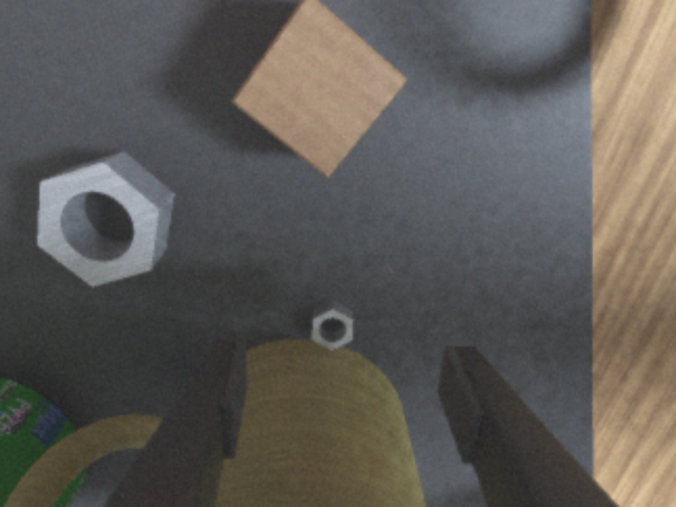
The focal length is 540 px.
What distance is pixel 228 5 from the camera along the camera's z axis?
0.143 meters

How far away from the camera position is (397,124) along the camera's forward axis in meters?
0.156

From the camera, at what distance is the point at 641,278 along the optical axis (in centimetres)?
17.7

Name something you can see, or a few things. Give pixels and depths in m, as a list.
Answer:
- nut (332, 336): 0.175 m
- cube (318, 86): 0.123 m

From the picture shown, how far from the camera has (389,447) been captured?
0.144m

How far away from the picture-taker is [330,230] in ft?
0.544

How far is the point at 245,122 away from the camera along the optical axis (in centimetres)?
15.3
